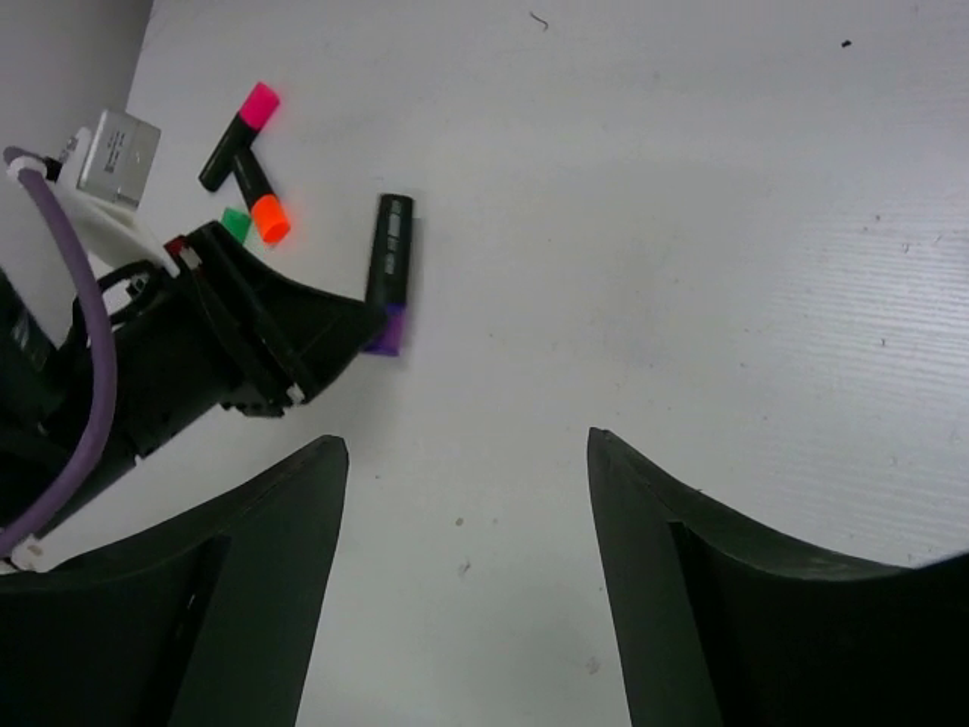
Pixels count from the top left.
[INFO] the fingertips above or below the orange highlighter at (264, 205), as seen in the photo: below
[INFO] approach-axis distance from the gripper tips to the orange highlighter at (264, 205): 0.321 meters
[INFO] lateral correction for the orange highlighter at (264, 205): 0.169 meters to the left
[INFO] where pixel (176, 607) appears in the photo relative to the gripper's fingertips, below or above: below
